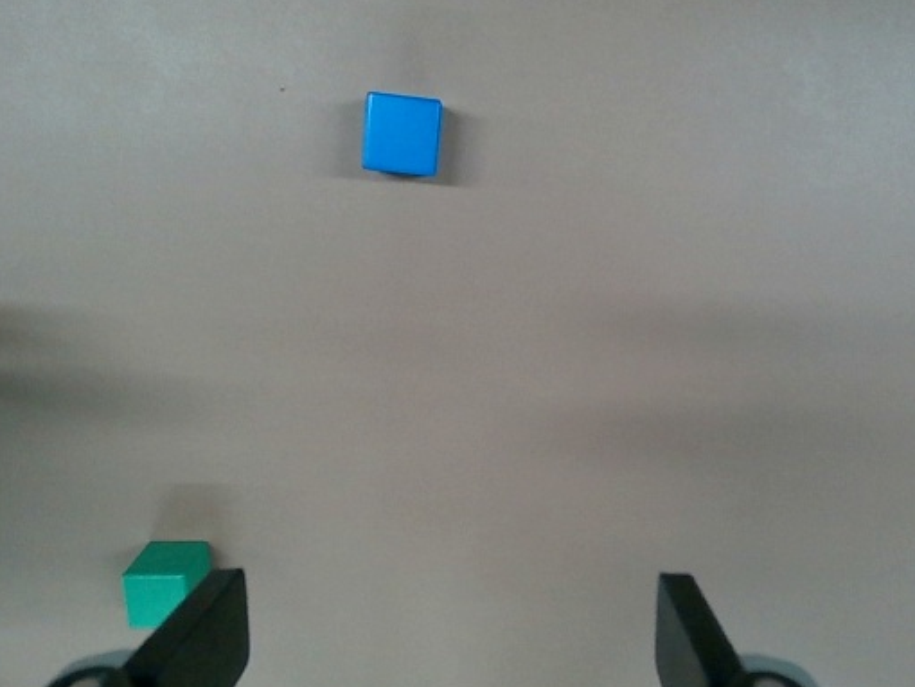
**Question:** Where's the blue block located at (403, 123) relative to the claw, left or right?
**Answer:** left

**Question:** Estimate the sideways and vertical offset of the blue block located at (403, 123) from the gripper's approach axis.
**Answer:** 5.4 centimetres to the left; 16.5 centimetres up

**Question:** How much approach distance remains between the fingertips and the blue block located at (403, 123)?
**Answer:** about 31.4 centimetres

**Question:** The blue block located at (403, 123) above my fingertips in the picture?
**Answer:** yes

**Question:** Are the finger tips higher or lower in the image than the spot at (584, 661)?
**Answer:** higher

